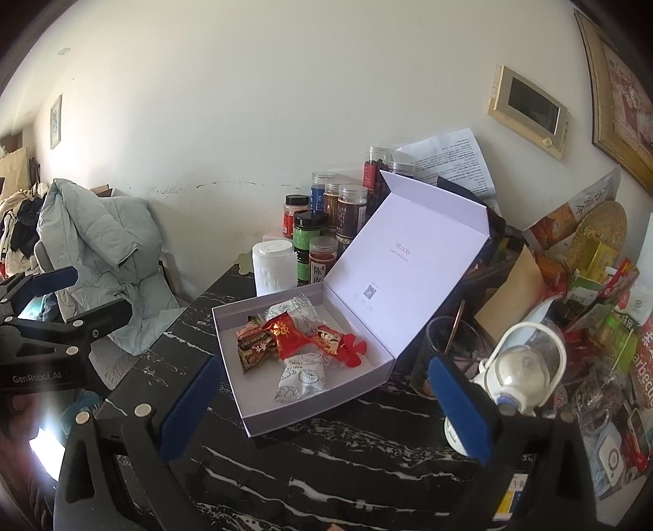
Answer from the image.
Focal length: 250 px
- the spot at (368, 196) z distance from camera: 52 centimetres
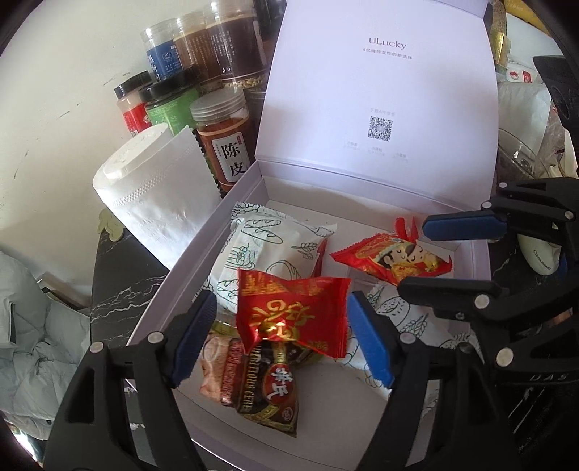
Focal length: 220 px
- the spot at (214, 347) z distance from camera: 12 centimetres
